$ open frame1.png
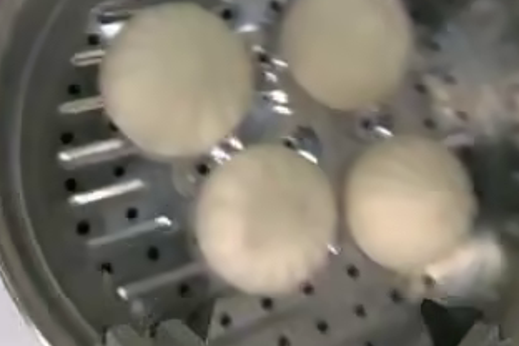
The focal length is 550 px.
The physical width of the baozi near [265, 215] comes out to 7 centimeters.
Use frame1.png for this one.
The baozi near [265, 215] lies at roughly 26 centimeters from the camera.
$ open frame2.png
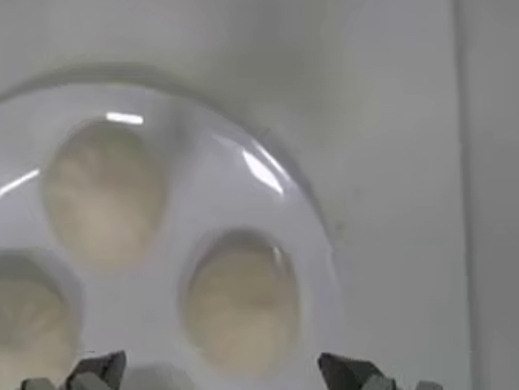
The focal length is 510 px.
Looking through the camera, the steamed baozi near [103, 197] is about 33 centimeters away.
